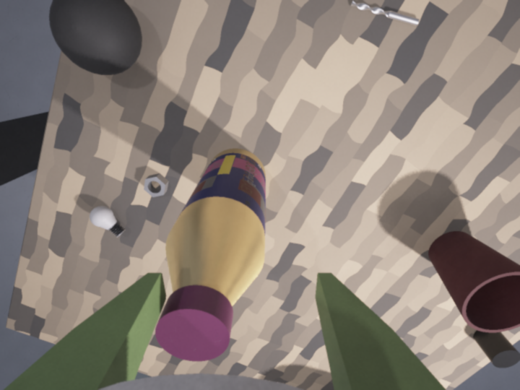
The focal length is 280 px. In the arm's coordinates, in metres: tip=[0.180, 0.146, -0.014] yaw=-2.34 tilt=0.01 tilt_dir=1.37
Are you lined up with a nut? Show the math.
Nut: pixel (152, 188)
Spot straight below the gripper: (246, 232)
Offset right in the image ≈ -0.102 m
Offset up in the image ≈ -0.028 m, after correcting for the viewing angle (in raw pixels, the point is above the landing spot)
Image right, in the arm's axes = (cos(yaw), sin(yaw)) = (cos(-2.34), sin(-2.34)) = (-0.696, -0.718)
Image up, in the arm's axes = (-sin(yaw), cos(yaw)) = (0.718, -0.696)
Move = offset right × image right + offset up × image up = -0.102 × (-0.696, -0.718) + (-0.028) × (0.718, -0.696) = (0.051, 0.093) m
New position = tip + move = (0.180, 0.146) + (0.051, 0.093) = (0.231, 0.239) m
Length of the move = √(0.051² + 0.093²) = 0.106 m
Lined up (within 0.02 m)? 0.106 ≥ 0.02, so no
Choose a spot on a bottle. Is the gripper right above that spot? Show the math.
Bottle: pixel (214, 256)
Spot straight below the gripper: (246, 232)
Offset right in the image ≈ -0.014 m
Offset up in the image ≈ -0.001 m
Image right, in the arm's axes = (cos(yaw), sin(yaw)) = (cos(-2.34), sin(-2.34)) = (-0.696, -0.718)
Image up, in the arm's axes = (-sin(yaw), cos(yaw)) = (0.718, -0.696)
Move = offset right × image right + offset up × image up = -0.014 × (-0.696, -0.718) + (-0.001) × (0.718, -0.696) = (0.009, 0.011) m
New position = tip + move = (0.180, 0.146) + (0.009, 0.011) = (0.189, 0.157) m
Length of the move = √(0.009² + 0.011²) = 0.014 m
Lined up (within 0.02 m)? 0.014 < 0.02, so yes
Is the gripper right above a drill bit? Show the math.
Drill bit: pixel (387, 13)
Spot straight below the gripper: (246, 232)
Offset right in the image ≈ 0.102 m
Offset up in the image ≈ 0.115 m
Image right, in the arm's axes = (cos(yaw), sin(yaw)) = (cos(-2.34), sin(-2.34)) = (-0.696, -0.718)
Image up, in the arm's axes = (-sin(yaw), cos(yaw)) = (0.718, -0.696)
Move = offset right × image right + offset up × image up = 0.102 × (-0.696, -0.718) + 0.115 × (0.718, -0.696) = (0.012, -0.153) m
New position = tip + move = (0.180, 0.146) + (0.012, -0.153) = (0.192, -0.007) m
Length of the move = √(0.012² + (-0.153)²) = 0.153 m
Lined up (within 0.02 m)? 0.153 ≥ 0.02, so no
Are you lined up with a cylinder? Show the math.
Cylinder: pixel (497, 349)
Spot straight below the gripper: (246, 232)
Offset right in the image ≈ 0.273 m
Offset up in the image ≈ -0.217 m
Image right, in the arm's axes = (cos(yaw), sin(yaw)) = (cos(-2.34), sin(-2.34)) = (-0.696, -0.718)
Image up, in the arm's axes = (-sin(yaw), cos(yaw)) = (0.718, -0.696)
Move = offset right × image right + offset up × image up = 0.273 × (-0.696, -0.718) + (-0.217) × (0.718, -0.696) = (-0.346, -0.045) m
New position = tip + move = (0.180, 0.146) + (-0.346, -0.045) = (-0.166, 0.101) m
Length of the move = √((-0.346)² + (-0.045)²) = 0.349 m
Lined up (within 0.02 m)? 0.349 ≥ 0.02, so no
